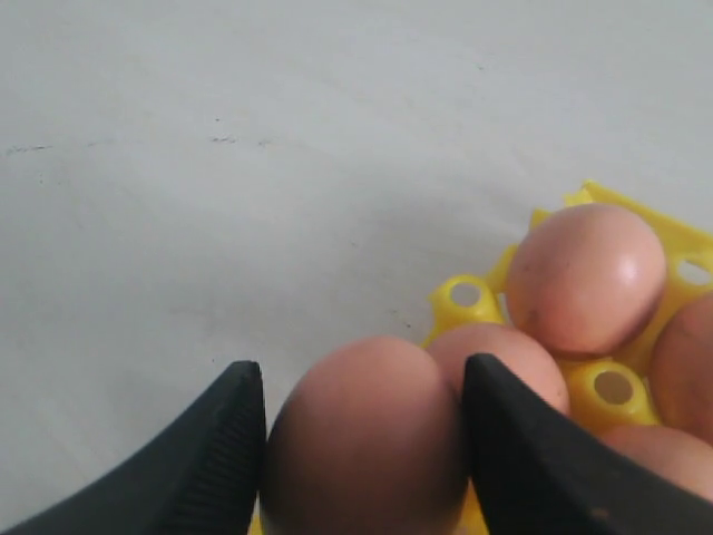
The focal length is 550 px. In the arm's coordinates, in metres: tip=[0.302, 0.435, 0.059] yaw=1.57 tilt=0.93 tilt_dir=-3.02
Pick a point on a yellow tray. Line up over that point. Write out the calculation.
Yellow tray: at (464, 300)
Spot straight below the gripper: (361, 399)
Gap right in the image ≈ 0.027 m
Gap up in the image ≈ 0.043 m
Image right, in the arm's axes = (cos(yaw), sin(yaw)) = (cos(1.57), sin(1.57)) = (0.001, 1.000)
Image up, in the arm's axes = (-sin(yaw), cos(yaw)) = (-1.000, 0.001)
Move = gap right × image right + gap up × image up = 0.027 × (0.001, 1.000) + 0.043 × (-1.000, 0.001) = (-0.043, 0.027) m
Goal = tip + move = (0.302, 0.435) + (-0.043, 0.027) = (0.259, 0.462) m
Distance to move = √((-0.043)² + 0.027²) = 0.051 m
Lined up to begin with (within 0.02 m)? 0.051 ≥ 0.02, so no
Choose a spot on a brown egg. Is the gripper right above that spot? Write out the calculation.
Brown egg: at (363, 447)
Spot straight below the gripper: (361, 399)
Gap right in the image ≈ 0.002 m
Gap up in the image ≈ -0.014 m
Image right, in the arm's axes = (cos(yaw), sin(yaw)) = (cos(1.57), sin(1.57)) = (0.001, 1.000)
Image up, in the arm's axes = (-sin(yaw), cos(yaw)) = (-1.000, 0.001)
Move = gap right × image right + gap up × image up = 0.002 × (0.001, 1.000) + (-0.014) × (-1.000, 0.001) = (0.014, 0.002) m
Goal = tip + move = (0.302, 0.435) + (0.014, 0.002) = (0.316, 0.437) m
Distance to move = √(0.014² + 0.002²) = 0.014 m
Lined up (within 0.02 m)? 0.014 < 0.02, so yes
